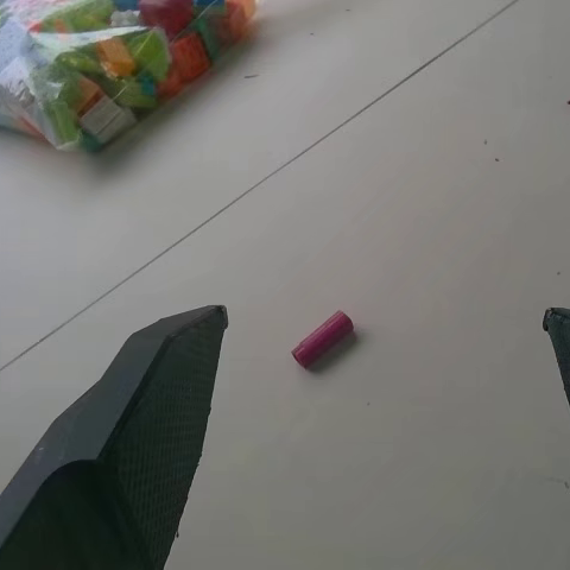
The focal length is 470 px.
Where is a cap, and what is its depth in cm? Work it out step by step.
Location: (321, 339)
Endpoints: (297, 361), (348, 318)
Apparent span = √((348 - 297)² + (361 - 318)²) = 67 px
Physical span ≈ 3.2 cm
Distance = focal length · physical span / apparent span = 470 · 3.2 / 67 = 22.4 cm
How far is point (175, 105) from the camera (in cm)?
41.5
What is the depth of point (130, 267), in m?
0.296
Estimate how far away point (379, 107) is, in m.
0.353
